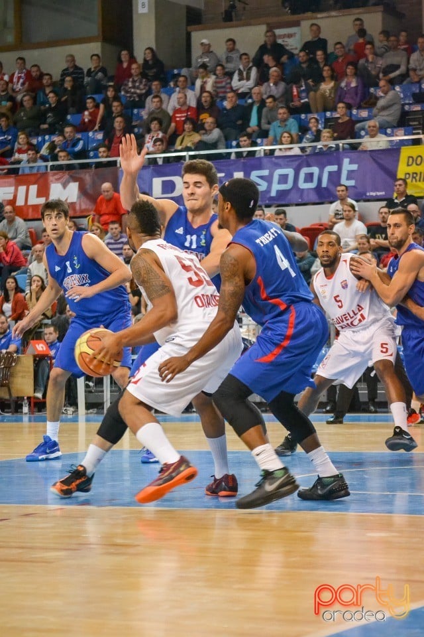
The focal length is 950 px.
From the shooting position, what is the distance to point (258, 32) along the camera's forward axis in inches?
878

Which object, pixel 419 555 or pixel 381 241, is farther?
pixel 381 241

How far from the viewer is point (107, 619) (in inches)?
109

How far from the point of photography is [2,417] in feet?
47.3

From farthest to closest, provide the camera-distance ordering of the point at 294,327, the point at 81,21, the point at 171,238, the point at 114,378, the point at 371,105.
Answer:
the point at 81,21
the point at 371,105
the point at 114,378
the point at 171,238
the point at 294,327

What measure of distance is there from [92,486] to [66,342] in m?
1.81

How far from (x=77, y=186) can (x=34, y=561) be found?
15.3m

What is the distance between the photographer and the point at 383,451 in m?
8.18

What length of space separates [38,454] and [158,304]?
3.18 metres

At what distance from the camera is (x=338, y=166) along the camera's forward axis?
1580 centimetres

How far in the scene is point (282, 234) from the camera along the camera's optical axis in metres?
5.12

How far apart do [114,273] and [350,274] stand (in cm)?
235

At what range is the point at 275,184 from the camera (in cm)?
1645

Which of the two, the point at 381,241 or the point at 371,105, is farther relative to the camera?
the point at 371,105

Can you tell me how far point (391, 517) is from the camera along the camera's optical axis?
181 inches

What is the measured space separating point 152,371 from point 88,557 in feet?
4.58

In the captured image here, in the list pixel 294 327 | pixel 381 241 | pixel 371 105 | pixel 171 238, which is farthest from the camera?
pixel 371 105

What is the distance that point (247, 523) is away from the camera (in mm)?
4523

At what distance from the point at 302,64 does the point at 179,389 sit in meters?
15.4

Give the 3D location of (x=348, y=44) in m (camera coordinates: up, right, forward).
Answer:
(5.72, 2.86, 19.94)

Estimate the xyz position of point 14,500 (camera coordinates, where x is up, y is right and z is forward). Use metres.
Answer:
(-1.05, -1.14, 5.50)

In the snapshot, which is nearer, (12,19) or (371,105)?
(371,105)

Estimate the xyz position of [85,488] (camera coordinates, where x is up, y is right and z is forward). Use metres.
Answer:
(-1.00, -0.74, 5.60)
